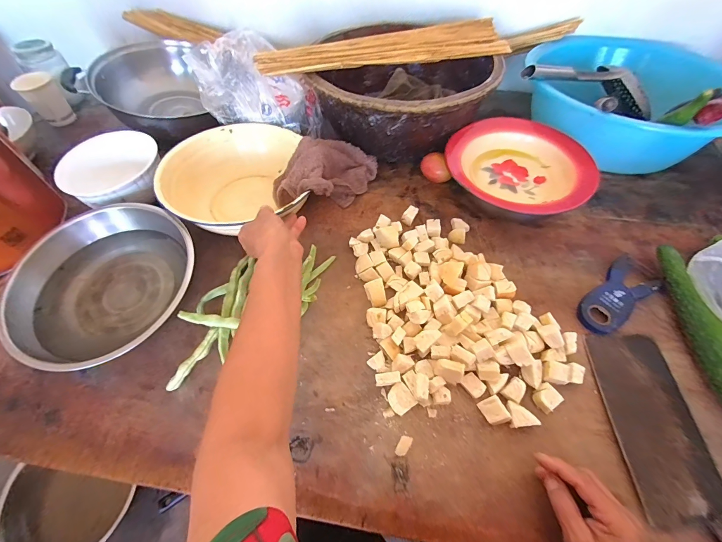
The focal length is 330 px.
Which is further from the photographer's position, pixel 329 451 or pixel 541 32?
pixel 541 32

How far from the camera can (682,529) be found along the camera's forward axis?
13.43 inches

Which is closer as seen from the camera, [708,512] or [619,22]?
[708,512]

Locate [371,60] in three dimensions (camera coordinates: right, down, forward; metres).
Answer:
(0.018, -0.361, 0.563)

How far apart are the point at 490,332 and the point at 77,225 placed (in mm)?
566

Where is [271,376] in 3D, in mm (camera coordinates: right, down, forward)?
(-85, 100, 311)

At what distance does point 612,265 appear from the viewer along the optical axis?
0.493 meters

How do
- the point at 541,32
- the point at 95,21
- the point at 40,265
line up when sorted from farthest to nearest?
the point at 95,21 > the point at 541,32 > the point at 40,265

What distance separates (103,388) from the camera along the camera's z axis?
43.3 cm

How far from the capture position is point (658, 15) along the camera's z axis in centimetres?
90.5

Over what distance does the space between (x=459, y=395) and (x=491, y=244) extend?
24.5 centimetres

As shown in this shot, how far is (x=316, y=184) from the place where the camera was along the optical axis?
0.502m

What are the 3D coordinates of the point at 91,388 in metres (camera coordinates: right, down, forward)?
(-0.356, 0.155, 0.434)

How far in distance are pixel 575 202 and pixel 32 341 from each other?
2.503 ft

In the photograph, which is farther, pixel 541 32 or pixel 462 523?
pixel 541 32

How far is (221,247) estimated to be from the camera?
51.7 cm

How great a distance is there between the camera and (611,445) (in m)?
0.387

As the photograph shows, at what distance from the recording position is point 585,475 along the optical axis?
0.328 metres

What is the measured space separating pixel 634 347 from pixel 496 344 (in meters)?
0.181

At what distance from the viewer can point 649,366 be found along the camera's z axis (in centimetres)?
42.2

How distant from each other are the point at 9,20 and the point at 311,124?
92.6cm

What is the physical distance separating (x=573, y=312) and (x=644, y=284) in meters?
0.112

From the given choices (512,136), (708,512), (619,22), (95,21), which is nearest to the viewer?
(708,512)
